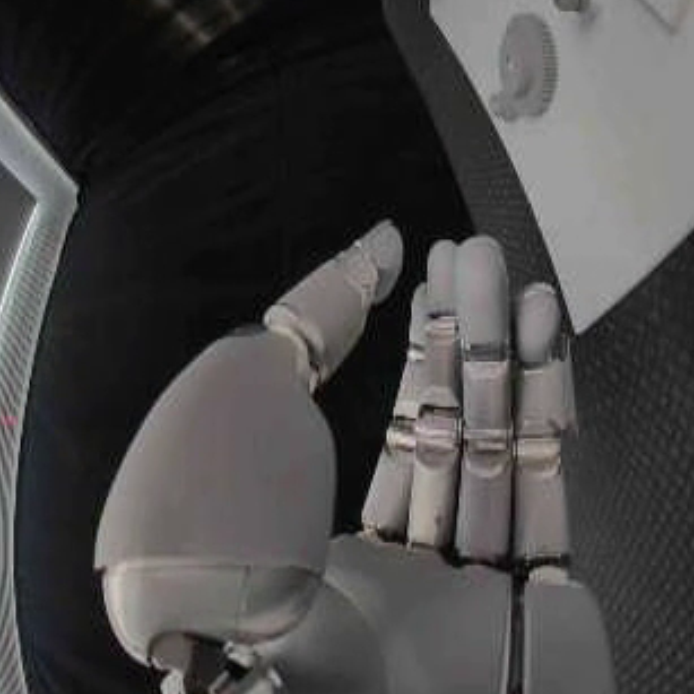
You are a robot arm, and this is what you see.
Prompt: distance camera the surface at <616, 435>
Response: 16.4cm

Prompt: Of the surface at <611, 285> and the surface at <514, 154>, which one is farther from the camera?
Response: The surface at <514, 154>

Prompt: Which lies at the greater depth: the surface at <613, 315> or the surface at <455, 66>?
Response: The surface at <455, 66>

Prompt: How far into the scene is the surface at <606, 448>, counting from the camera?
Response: 17.7cm

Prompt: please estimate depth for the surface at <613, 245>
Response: 14.1cm

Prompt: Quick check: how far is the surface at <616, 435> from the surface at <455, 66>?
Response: 35.3cm

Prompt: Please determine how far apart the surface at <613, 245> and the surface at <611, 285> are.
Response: 2.2cm

